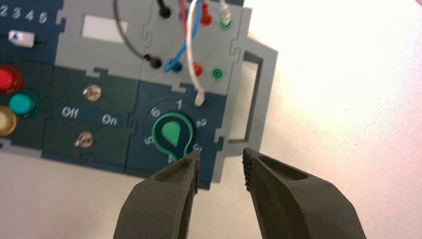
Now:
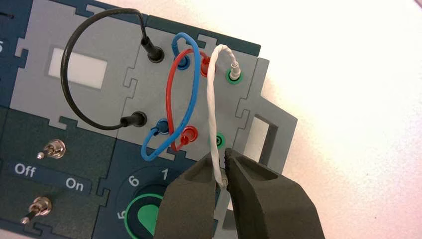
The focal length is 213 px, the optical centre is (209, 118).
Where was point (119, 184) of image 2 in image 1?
[144, 116]
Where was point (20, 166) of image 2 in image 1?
[66, 110]
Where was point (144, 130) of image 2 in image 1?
[160, 71]
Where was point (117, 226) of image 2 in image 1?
[145, 149]
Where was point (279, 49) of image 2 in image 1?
[263, 11]
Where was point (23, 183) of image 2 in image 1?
[69, 123]
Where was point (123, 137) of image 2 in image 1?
[145, 79]
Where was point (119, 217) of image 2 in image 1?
[146, 143]
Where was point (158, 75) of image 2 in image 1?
[167, 28]
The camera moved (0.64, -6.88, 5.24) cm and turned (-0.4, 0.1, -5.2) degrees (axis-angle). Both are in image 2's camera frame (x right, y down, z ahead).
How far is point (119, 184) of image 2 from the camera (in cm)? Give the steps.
In image 1: (144, 116)
Lens distortion: small
With the camera's turn undone = (144, 116) rotated by (0.4, -0.1, 5.2) degrees = (144, 109)
Shift in y = 109 - 184 = -75 px
Pixels from centre = 109 - 118 = -9 px
Depth = (focal length · move down - pixels from centre · move ahead) / shift = (213 · (-6.88) - (-9) · 5.24) / (-75) = (-1465.44 - (-47.16)) / (-75) = -1418.28 / (-75) = 18.9 cm
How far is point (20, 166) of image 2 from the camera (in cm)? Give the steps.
In image 1: (66, 110)
Lens distortion: small
With the camera's turn undone = (66, 110) rotated by (0.4, -0.1, 5.2) degrees = (67, 96)
Shift in y = 96 - 166 = -70 px
Pixels from centre = 96 - 118 = -22 px
Depth = (focal length · move down - pixels from centre · move ahead) / shift = (213 · (-6.88) - (-22) · 5.24) / (-70) = (-1465.44 - (-115.28)) / (-70) = -1350.16 / (-70) = 19.3 cm
